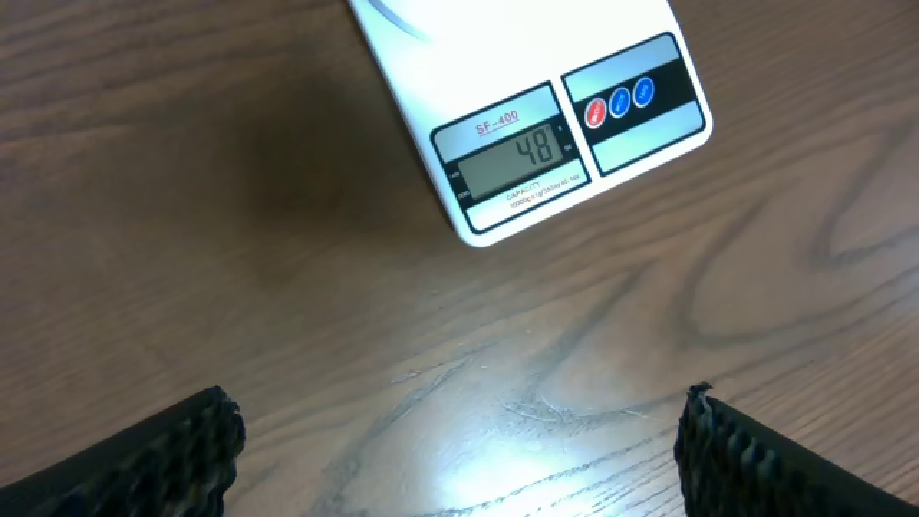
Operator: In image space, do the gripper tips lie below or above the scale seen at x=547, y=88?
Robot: Below
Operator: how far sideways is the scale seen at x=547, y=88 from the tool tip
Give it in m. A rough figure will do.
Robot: Right: 0.04 m
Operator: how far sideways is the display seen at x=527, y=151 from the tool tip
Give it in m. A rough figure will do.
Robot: Right: 0.03 m
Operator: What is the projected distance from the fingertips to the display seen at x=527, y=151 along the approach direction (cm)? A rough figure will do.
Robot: 16 cm
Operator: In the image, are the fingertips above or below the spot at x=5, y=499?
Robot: Above
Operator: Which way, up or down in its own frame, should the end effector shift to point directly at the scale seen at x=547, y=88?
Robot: Up
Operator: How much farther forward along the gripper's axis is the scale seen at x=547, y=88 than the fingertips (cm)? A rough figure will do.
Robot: 17 cm
